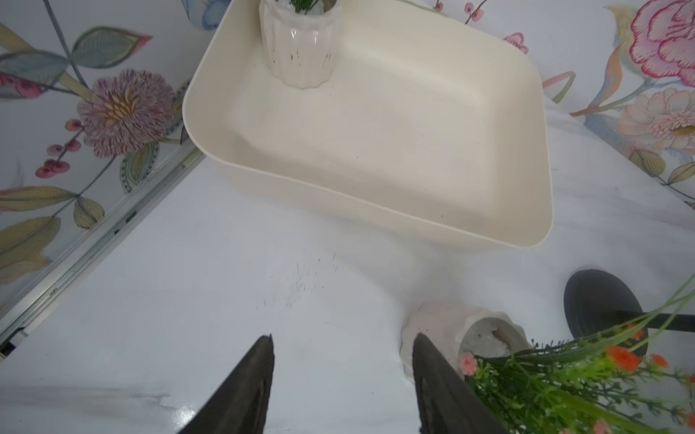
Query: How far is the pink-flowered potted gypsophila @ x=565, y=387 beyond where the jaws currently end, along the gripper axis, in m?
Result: 0.020 m
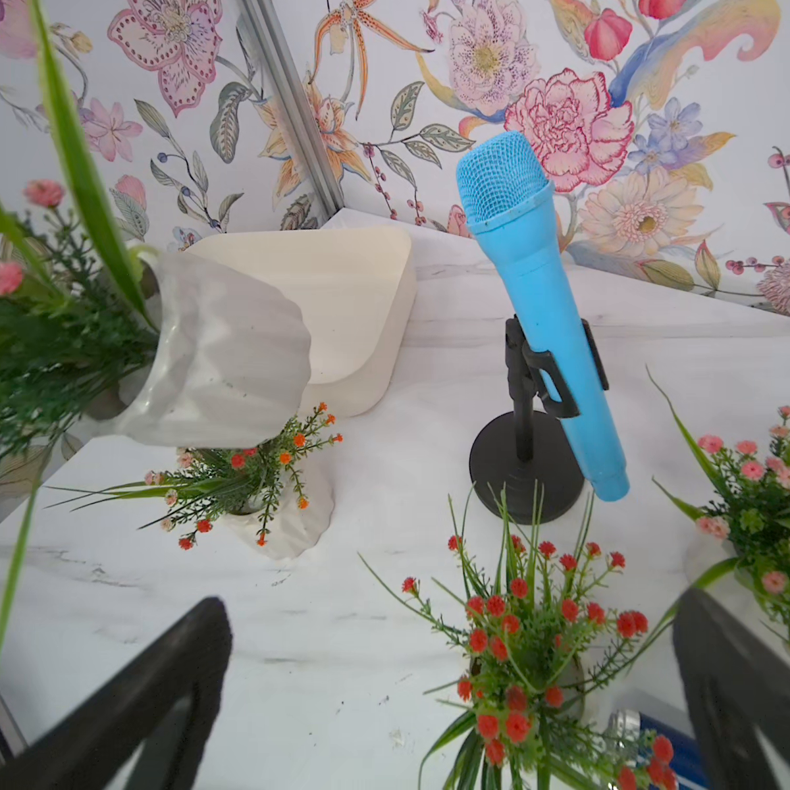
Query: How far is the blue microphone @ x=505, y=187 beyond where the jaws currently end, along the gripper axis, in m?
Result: 0.172 m
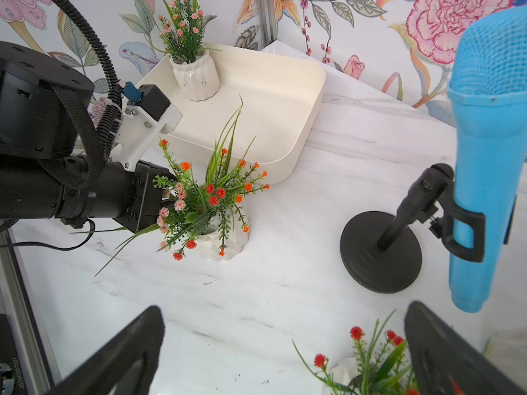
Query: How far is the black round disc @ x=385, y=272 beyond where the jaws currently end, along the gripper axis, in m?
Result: 0.186 m
